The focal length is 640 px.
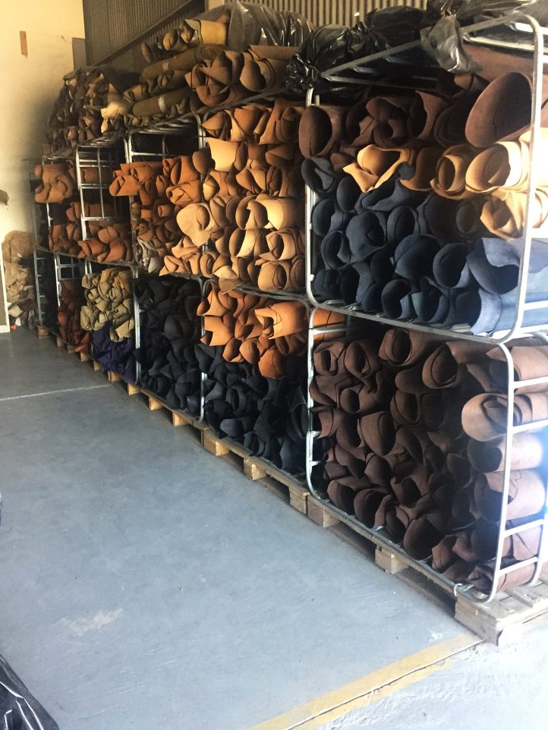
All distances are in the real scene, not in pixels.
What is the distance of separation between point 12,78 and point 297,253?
23.5 feet

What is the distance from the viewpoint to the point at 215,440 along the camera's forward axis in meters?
4.24

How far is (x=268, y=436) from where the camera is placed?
3.77m

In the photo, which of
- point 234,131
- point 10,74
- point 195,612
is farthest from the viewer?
point 10,74

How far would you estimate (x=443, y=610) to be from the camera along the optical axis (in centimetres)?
265

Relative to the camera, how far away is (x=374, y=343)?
3.08 meters

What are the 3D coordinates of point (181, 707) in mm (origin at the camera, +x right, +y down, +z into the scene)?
(-316, 1165, 2182)

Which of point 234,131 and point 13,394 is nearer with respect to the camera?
point 234,131

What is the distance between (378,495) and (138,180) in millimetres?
3259

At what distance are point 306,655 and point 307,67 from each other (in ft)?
8.21

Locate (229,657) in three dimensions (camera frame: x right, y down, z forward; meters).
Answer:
(-0.17, 1.10, 2.42)

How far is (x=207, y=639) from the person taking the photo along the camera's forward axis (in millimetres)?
2523

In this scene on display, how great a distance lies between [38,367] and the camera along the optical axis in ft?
21.7

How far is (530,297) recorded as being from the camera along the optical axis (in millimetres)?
2309

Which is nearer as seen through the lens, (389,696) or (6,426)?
(389,696)

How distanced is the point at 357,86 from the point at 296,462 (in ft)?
6.58

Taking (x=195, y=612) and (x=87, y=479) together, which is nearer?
(x=195, y=612)

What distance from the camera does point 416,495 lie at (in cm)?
281

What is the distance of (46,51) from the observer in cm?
871

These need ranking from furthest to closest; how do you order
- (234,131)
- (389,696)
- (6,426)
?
(6,426), (234,131), (389,696)

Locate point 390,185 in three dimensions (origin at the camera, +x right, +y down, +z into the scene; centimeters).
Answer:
(49, -76, 269)

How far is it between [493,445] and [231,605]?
1.28m

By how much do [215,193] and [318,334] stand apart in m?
1.19
